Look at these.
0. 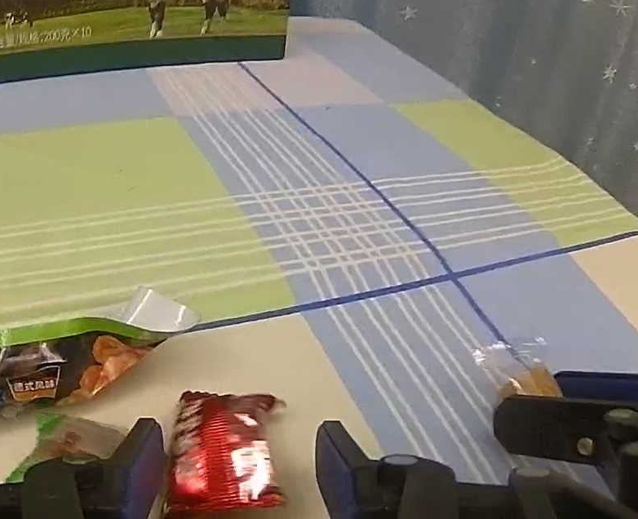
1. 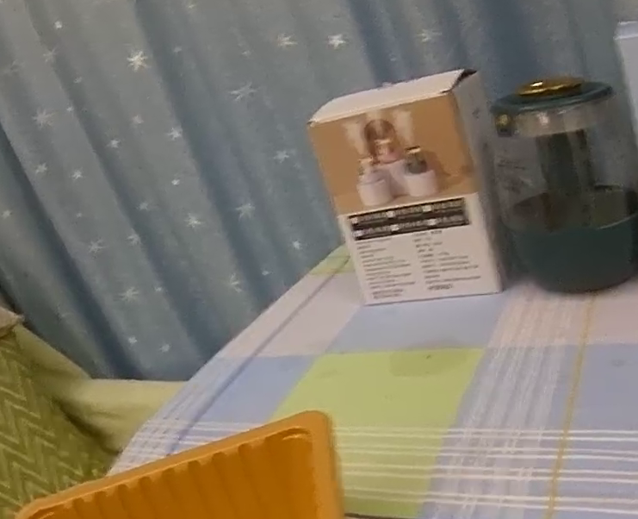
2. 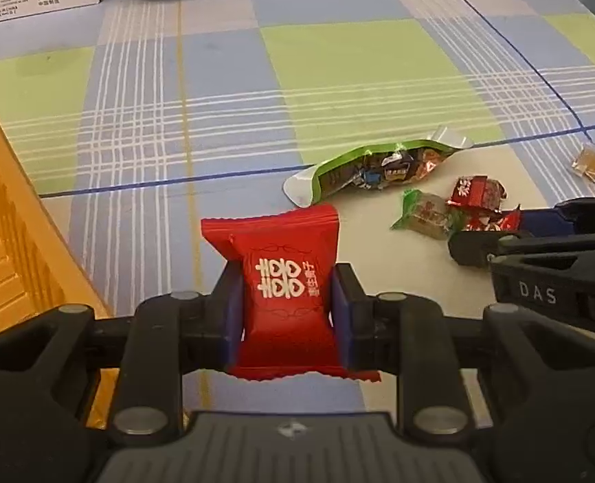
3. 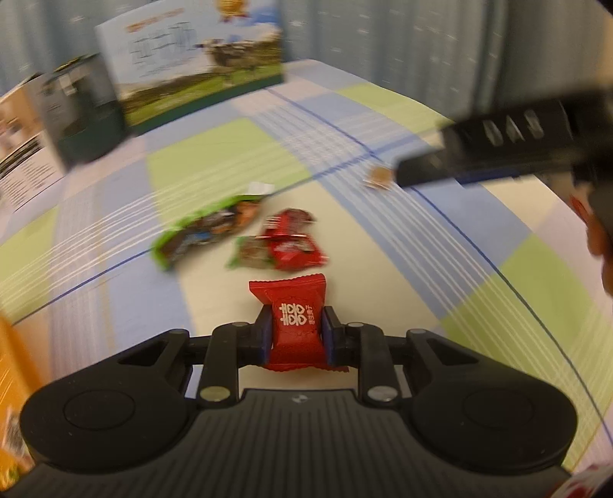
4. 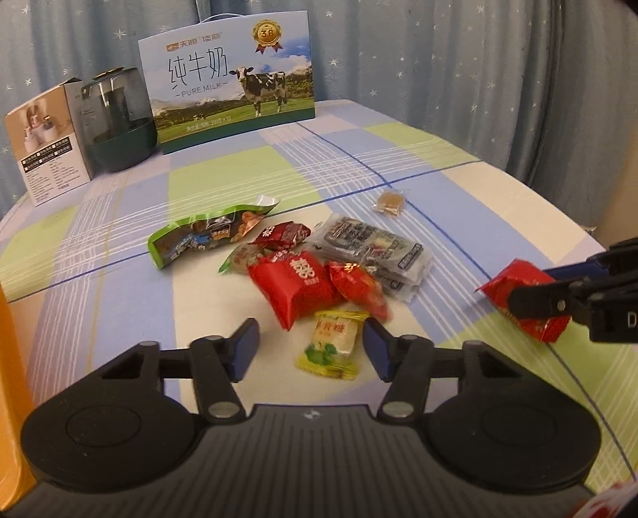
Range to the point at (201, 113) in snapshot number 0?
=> 36.0 cm
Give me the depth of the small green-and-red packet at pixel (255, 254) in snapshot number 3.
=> 20.0 cm
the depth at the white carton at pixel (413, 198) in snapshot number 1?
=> 55.3 cm
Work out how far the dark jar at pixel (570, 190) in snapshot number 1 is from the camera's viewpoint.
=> 47.9 cm
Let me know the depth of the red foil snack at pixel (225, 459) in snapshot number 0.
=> 15.0 cm
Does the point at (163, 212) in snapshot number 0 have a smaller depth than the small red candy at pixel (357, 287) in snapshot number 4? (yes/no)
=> no
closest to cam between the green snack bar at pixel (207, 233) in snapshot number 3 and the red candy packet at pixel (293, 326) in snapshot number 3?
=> the red candy packet
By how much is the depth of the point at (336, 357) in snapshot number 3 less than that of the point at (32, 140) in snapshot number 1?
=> 98.4 cm
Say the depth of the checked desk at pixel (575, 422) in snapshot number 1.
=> 36.3 cm
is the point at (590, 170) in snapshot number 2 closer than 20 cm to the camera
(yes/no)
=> no
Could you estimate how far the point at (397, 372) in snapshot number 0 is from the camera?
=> 21.4 cm
